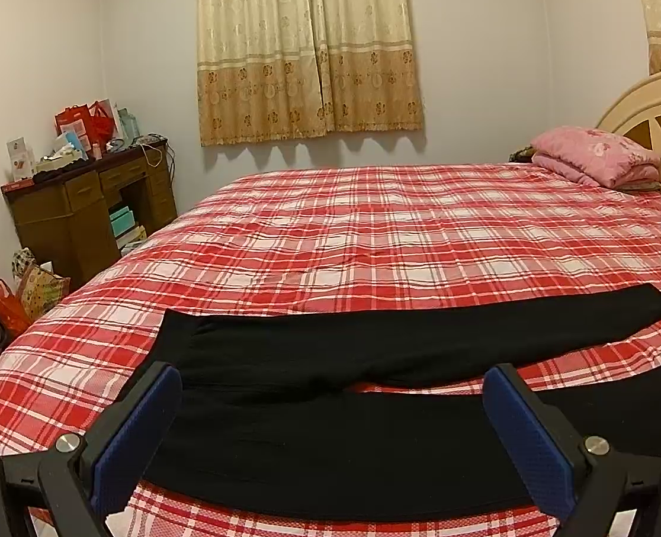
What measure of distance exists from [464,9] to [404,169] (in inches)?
55.86

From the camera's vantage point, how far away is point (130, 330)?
48.5 cm

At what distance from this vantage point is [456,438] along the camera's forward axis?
30.2 centimetres

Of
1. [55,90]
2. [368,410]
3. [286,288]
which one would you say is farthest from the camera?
[55,90]

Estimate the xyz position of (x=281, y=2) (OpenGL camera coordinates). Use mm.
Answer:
(-316, 1709, -1872)

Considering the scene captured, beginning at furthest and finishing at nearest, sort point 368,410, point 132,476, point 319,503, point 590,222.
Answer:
point 590,222 > point 368,410 > point 319,503 > point 132,476

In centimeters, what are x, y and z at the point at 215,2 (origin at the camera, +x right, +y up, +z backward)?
(-77.9, 178.9, -188.3)

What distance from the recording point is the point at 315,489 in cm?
27.1

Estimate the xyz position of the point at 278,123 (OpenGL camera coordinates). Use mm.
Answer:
(-341, 940, -2221)

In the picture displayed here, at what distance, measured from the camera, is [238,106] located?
86.43 inches

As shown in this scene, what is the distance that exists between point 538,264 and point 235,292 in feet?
1.812

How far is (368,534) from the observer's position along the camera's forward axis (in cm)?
23.5

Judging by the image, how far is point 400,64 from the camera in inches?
78.95

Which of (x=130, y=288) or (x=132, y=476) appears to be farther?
(x=130, y=288)

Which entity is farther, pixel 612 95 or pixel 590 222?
pixel 612 95

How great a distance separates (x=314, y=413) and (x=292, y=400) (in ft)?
0.108

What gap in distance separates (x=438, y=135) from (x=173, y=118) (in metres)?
1.858

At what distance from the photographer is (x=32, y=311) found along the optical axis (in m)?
1.390

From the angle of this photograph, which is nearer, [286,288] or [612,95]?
[286,288]

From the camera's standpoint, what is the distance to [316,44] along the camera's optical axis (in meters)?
1.967

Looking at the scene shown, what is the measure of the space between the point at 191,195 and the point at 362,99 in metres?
1.409

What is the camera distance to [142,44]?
206.2cm

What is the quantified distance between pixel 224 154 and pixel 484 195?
6.322ft
